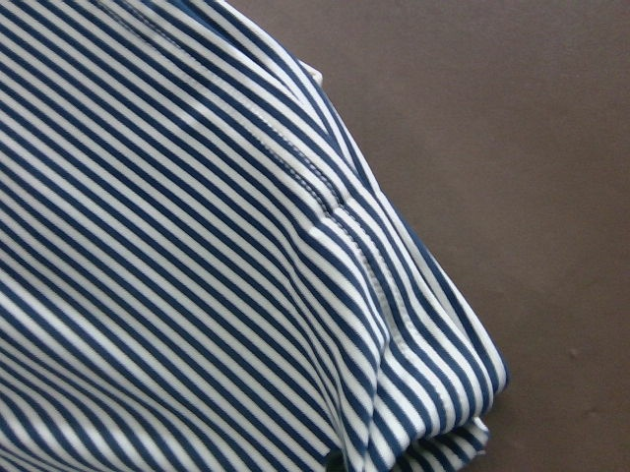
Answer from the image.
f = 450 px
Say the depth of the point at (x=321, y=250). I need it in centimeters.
The point at (x=321, y=250) sits about 16.4 centimeters away.
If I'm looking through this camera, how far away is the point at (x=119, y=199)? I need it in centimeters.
18.2 centimeters or so.
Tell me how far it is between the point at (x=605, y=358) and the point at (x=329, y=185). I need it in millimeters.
It's about 129 millimeters.
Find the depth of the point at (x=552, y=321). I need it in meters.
Its depth is about 0.181 meters.
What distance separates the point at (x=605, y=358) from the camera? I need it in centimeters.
The depth is 18.0 centimeters.
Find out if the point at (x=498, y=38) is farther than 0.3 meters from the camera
no
